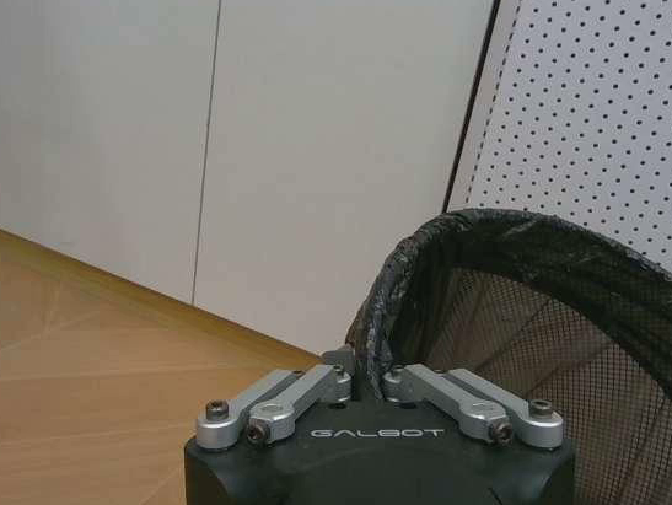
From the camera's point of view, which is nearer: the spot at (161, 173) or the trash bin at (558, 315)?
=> trash bin at (558, 315)
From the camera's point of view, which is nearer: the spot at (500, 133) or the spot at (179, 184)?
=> spot at (500, 133)
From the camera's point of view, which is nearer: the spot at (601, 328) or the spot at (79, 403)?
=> spot at (601, 328)
